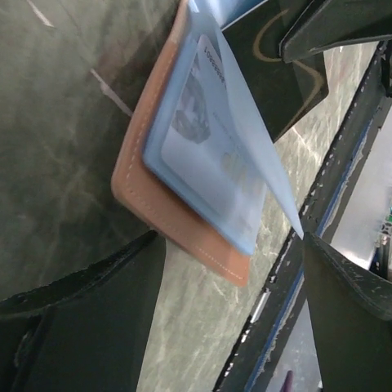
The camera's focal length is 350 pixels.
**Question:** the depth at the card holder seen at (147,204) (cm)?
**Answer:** 11.4

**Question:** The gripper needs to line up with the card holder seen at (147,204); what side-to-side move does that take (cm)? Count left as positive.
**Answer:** 2.6

